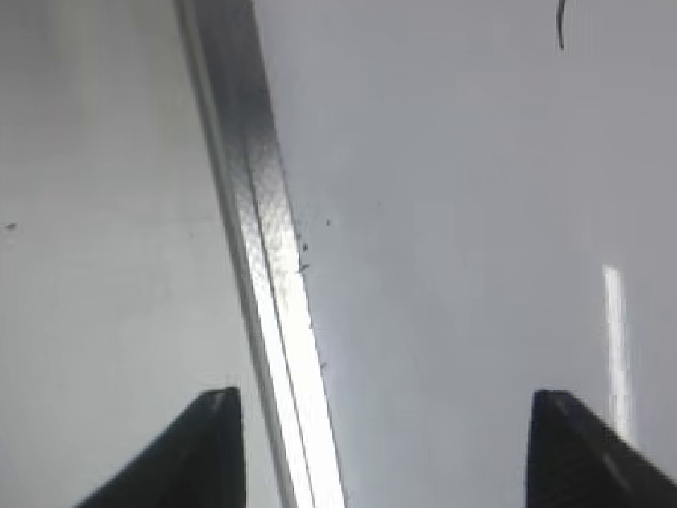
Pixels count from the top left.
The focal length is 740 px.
the surface at (365,249) rearward offset from the surface at (545,469) (inches): 5.3
lens-to-surface at (611,351) distance (inches): 11.2
lens-to-surface at (418,403) distance (inches): 10.3
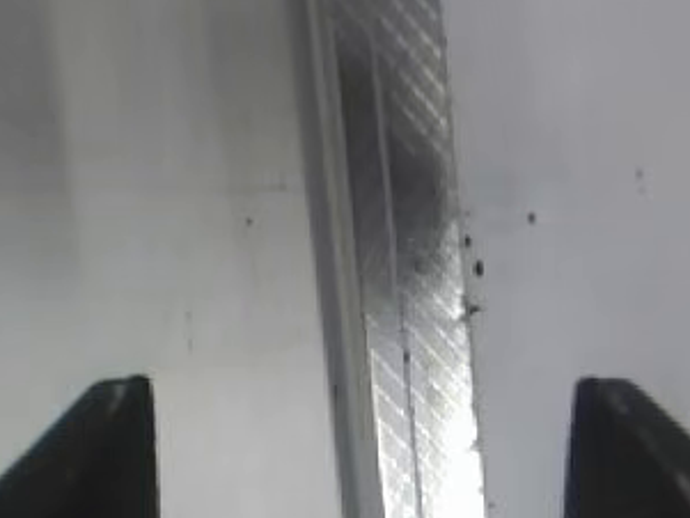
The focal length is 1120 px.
lens-to-surface at (610,363) distance (inches): 7.1
lens-to-surface at (331,452) distance (inches): 6.9
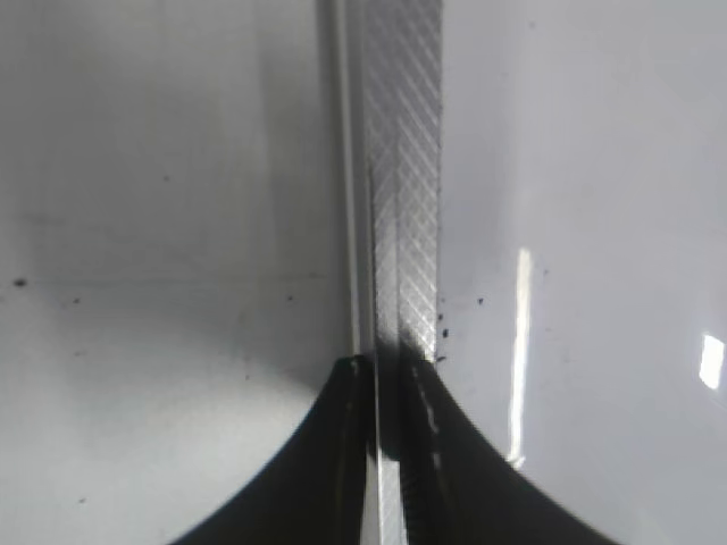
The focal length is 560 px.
lens-to-surface at (292,116) distance (inches): 4.1
lens-to-surface at (602,284) distance (inches): 5.5
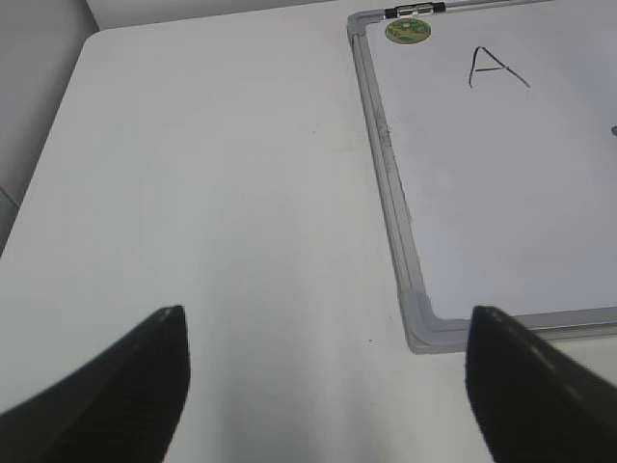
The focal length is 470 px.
lens-to-surface at (531,351) distance (inches): 3.6
lens-to-surface at (4,432) distance (inches): 2.7
